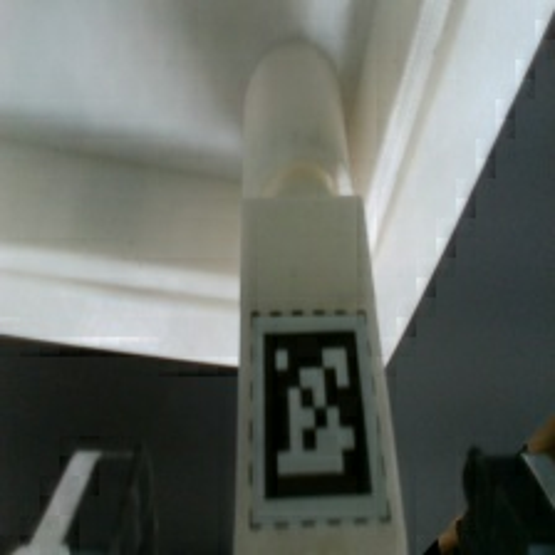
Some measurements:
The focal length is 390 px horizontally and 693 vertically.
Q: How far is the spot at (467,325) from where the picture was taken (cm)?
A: 19.8 cm
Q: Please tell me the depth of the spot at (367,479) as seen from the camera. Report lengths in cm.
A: 7.8 cm
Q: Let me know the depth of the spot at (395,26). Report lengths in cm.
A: 10.4 cm
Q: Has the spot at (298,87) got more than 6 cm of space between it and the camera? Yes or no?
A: yes
